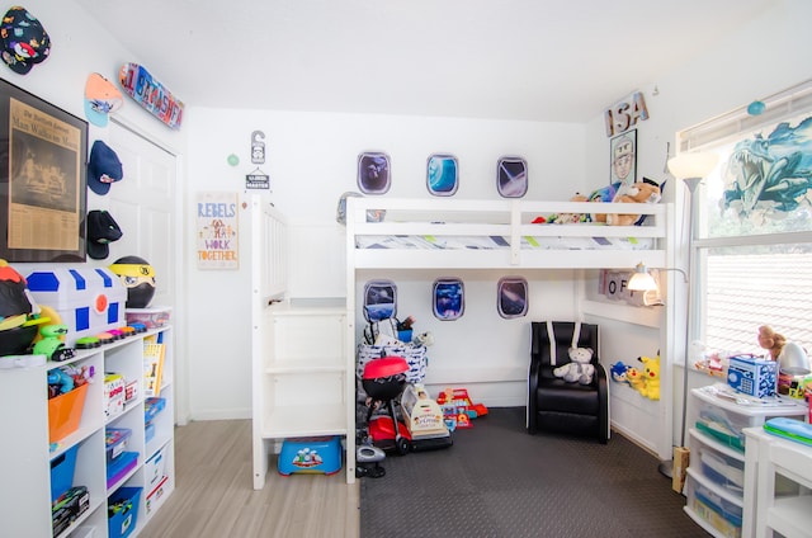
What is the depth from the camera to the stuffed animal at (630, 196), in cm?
234.0
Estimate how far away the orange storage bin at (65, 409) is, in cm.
135.0
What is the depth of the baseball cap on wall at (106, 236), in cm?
189.9
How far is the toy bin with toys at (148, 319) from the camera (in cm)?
192.1
